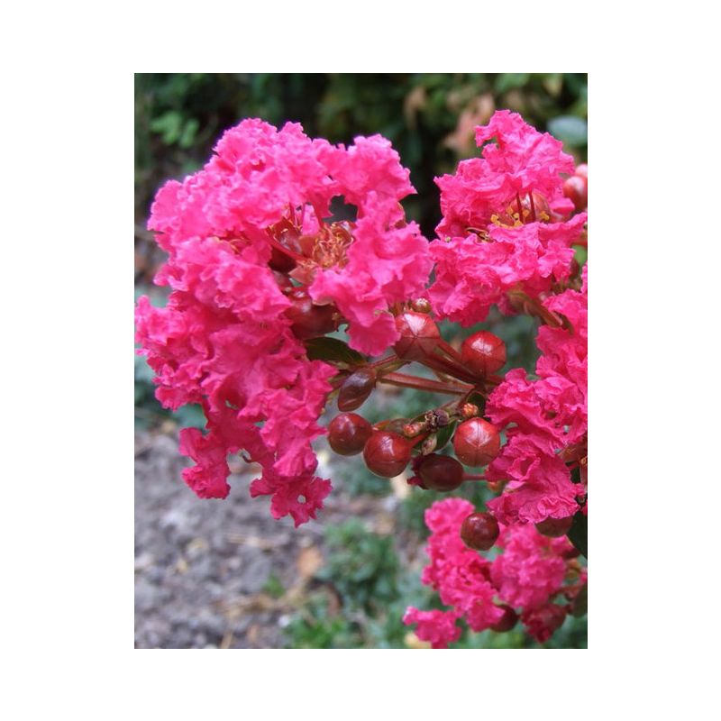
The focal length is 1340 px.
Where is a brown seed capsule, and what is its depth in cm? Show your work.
Pixel: (310, 315)
Edges: (287, 296), (331, 332)
Apparent size = sqrt((331 - 287)**2 + (332 - 296)**2) = 57 px
Physical size ~ 1.1 cm
Depth = focal length * physical size / apparent size = 1340 * 1.1 / 57 = 25.9 cm
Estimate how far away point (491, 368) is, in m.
0.29
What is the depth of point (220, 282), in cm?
25.3
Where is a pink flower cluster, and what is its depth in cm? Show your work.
Pixel: (251, 293)
Edges: (219, 495), (313, 141)
Apparent size = sqrt((313 - 219)**2 + (495 - 141)**2) = 366 px
Physical size ~ 7.2 cm
Depth = focal length * physical size / apparent size = 1340 * 7.2 / 366 = 26.4 cm
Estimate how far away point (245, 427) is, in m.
0.27
